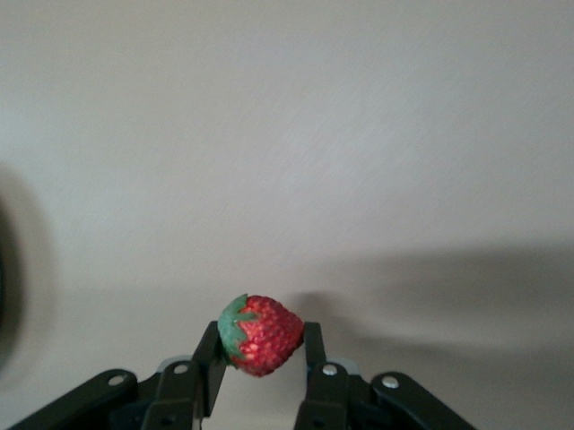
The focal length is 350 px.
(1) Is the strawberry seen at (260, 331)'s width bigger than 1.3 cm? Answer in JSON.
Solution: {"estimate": true}
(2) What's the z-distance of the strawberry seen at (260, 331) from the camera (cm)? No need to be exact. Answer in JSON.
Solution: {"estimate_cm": 14}
